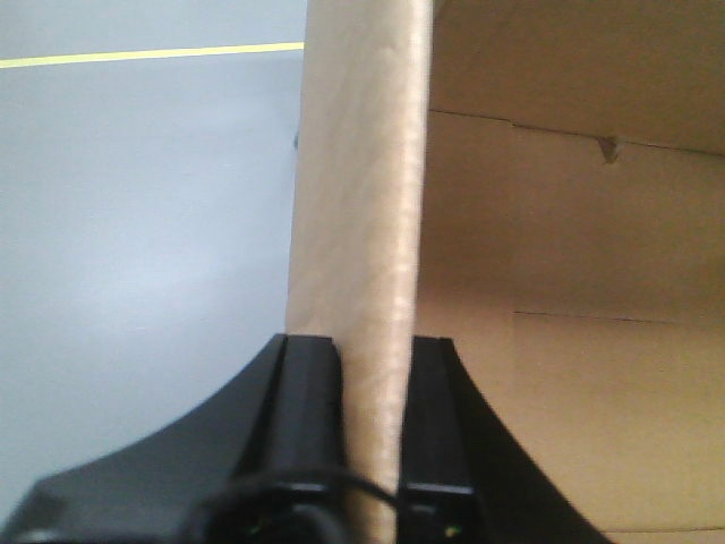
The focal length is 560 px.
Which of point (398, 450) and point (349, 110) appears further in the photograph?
point (349, 110)

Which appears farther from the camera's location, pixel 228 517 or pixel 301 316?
pixel 301 316

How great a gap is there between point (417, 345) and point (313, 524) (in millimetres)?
40

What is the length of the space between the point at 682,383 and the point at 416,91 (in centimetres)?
35.0

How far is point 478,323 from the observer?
345 mm

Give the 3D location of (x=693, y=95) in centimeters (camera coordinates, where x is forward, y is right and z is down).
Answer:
(33.1, 20.4, -9.0)

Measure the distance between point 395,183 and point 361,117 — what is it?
22mm

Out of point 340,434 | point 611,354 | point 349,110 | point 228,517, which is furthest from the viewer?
point 611,354

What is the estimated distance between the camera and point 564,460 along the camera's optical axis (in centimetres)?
33.8

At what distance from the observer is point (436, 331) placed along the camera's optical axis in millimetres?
349

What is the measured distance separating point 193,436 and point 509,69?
10.76 inches

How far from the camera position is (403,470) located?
0.244 feet

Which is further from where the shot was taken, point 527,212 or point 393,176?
point 527,212

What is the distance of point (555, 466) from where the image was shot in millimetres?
338

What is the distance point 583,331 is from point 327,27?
0.26 metres

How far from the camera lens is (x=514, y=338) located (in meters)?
0.35

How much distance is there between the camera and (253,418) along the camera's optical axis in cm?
7.8

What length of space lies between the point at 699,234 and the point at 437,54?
0.823 feet

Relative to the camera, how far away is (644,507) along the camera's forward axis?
0.34 meters

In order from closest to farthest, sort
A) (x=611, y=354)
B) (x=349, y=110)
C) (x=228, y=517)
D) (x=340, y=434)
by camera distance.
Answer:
1. (x=228, y=517)
2. (x=340, y=434)
3. (x=349, y=110)
4. (x=611, y=354)

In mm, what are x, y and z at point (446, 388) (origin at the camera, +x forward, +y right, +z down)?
(91, 16, 23)

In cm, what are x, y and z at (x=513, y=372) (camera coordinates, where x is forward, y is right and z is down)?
(35.4, 10.4, 8.0)

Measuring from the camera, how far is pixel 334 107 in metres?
0.14
